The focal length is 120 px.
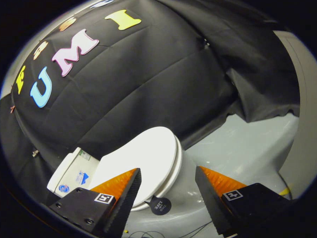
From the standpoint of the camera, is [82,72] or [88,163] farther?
[82,72]

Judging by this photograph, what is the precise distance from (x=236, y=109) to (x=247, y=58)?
17.82 inches

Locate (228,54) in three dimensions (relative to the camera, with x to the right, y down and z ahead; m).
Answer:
(0.431, -0.473, 0.522)

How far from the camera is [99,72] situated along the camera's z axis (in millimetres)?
583

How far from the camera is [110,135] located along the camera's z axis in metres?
0.722

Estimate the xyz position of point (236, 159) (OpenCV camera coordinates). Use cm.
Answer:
(37.1, 22.6, 43.2)

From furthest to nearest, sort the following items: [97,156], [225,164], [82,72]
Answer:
1. [97,156]
2. [82,72]
3. [225,164]

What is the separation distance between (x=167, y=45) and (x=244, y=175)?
897mm

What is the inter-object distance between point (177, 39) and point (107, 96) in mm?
608

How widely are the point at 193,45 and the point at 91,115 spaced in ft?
2.767

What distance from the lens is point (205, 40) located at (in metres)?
0.575

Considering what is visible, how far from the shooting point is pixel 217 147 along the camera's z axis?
1.901 feet

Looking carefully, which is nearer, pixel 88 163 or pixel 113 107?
pixel 88 163

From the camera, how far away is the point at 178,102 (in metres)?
0.710

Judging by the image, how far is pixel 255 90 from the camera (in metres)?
0.536

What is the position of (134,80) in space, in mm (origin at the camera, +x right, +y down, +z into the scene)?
(-140, -259, 632)

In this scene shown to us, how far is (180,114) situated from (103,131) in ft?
1.717

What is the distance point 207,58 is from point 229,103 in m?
0.428

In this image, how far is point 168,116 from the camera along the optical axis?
0.733 meters

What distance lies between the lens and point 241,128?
572mm

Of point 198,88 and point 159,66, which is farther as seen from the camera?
point 198,88

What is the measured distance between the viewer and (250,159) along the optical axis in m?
0.376

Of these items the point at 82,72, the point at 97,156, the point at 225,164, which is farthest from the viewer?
the point at 97,156
